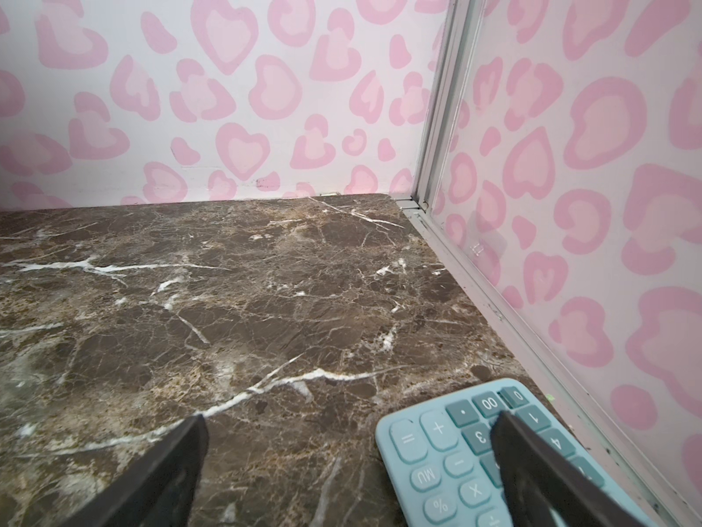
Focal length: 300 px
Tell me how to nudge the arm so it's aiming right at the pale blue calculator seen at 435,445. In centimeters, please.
right: 5.2 centimeters / down: 8.4 centimeters
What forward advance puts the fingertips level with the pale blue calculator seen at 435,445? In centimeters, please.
approximately 5.3 centimeters
